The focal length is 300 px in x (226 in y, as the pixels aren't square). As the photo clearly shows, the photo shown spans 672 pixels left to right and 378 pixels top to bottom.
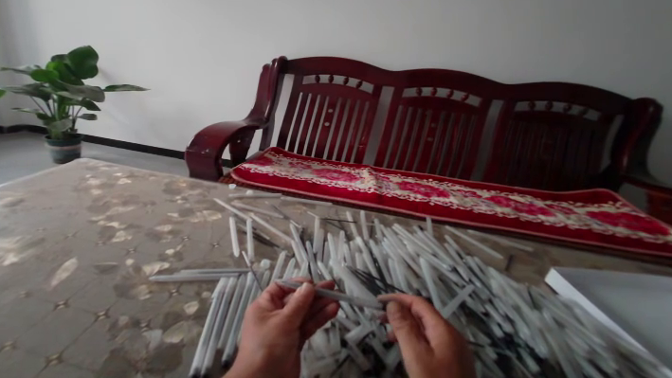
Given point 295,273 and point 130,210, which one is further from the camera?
point 130,210

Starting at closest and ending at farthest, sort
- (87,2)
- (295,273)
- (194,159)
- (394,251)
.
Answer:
(295,273) < (394,251) < (194,159) < (87,2)

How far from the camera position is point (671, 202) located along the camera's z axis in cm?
121.4

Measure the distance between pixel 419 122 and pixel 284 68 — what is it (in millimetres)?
757

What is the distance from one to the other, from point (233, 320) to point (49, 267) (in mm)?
292

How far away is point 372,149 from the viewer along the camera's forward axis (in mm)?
1448

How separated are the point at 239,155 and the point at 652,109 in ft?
5.738

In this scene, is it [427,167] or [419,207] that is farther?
[427,167]

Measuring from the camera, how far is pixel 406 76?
1314mm

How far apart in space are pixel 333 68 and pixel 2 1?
2.067m

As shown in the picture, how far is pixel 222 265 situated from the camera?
506 millimetres

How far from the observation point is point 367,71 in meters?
1.324

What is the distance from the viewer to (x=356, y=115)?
1.397m

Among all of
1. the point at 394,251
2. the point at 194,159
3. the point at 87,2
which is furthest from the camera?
the point at 87,2

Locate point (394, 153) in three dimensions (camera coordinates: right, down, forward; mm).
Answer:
(286, -239, 1475)

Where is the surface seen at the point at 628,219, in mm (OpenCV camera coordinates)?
(1126, 135, 1327)

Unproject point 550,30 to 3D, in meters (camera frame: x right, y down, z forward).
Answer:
(0.956, -0.922, 1.216)

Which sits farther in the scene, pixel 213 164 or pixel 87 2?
pixel 87 2

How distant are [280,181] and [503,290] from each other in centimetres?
74.4

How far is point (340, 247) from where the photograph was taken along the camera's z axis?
579mm

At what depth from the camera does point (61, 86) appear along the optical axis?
1213 mm

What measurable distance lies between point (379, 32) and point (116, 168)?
1292 mm

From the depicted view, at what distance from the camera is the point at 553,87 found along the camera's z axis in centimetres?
134.1
